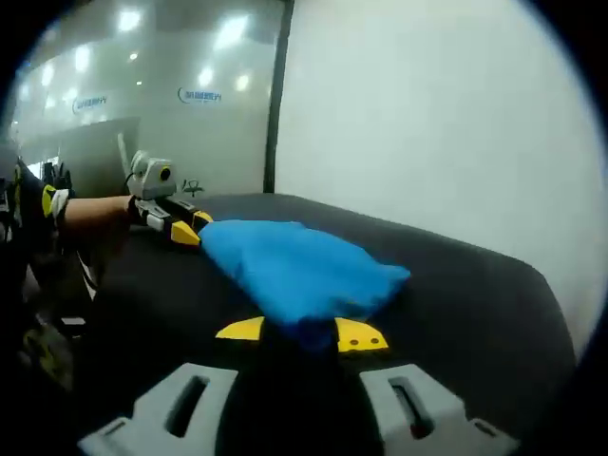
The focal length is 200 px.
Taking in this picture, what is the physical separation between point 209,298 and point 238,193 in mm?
991

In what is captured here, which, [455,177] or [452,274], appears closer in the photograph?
[452,274]

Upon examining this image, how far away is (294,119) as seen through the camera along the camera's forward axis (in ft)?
2.998

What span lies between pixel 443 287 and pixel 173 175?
0.440 meters

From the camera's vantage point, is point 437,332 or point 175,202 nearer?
point 437,332

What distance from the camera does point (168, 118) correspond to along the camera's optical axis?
0.717 metres

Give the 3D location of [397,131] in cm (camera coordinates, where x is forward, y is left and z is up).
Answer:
(52.1, -29.5, 29.8)

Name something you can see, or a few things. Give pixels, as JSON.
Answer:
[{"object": "glass partition", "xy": [199, 123]}]

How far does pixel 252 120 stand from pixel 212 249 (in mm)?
1005

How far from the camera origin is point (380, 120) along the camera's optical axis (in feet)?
1.837

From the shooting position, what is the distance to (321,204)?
2.610 ft

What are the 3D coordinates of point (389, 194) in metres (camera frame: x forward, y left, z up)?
(0.589, -0.274, 0.106)

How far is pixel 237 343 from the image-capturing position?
3.09 inches

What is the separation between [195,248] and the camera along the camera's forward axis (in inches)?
10.39

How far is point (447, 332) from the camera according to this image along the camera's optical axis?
11.9 centimetres

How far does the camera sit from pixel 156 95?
62.5 cm

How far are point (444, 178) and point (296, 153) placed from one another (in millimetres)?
686

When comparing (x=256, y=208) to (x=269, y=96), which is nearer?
(x=256, y=208)
